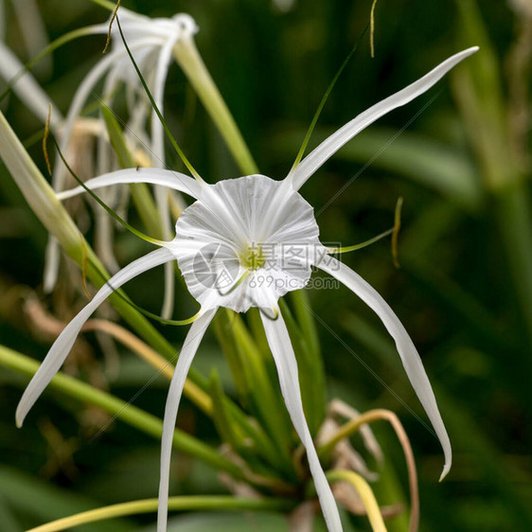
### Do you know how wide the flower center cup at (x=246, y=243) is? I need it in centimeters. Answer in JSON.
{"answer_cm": 5.9}

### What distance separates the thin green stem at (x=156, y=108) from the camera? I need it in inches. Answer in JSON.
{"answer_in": 14.6}

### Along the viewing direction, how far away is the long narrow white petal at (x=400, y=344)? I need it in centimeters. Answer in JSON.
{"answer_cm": 37.0}

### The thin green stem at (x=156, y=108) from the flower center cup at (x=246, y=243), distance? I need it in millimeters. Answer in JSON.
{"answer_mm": 71}

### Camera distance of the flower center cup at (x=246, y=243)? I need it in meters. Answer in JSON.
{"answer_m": 0.398}

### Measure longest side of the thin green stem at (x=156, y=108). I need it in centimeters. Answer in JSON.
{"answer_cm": 7.9}

